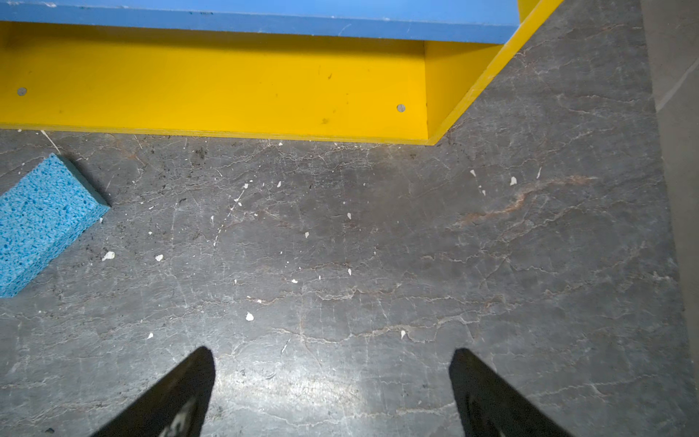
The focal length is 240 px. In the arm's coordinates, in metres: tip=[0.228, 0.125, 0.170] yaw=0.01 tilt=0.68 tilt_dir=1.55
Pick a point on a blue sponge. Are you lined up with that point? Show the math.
Blue sponge: pixel (52, 205)
Where the gripper would land if it went straight down: (333, 307)
Error right in the picture ≈ -0.283 m
Error up in the picture ≈ 0.091 m
Picture right, in the arm's axes = (cos(yaw), sin(yaw)) = (cos(0.01), sin(0.01)) = (1.000, 0.010)
Picture up, in the arm's axes = (-sin(yaw), cos(yaw)) = (-0.010, 1.000)
Move = error right * picture right + error up * picture up = -0.283 * (1.000, 0.010) + 0.091 * (-0.010, 1.000) = (-0.284, 0.088) m
Target = tip + move = (0.228, 0.125) + (-0.284, 0.088) = (-0.056, 0.213) m
Distance to move = sqrt((-0.284)^2 + 0.088^2) = 0.297 m
Lined up (within 0.02 m)? 0.297 >= 0.02, so no
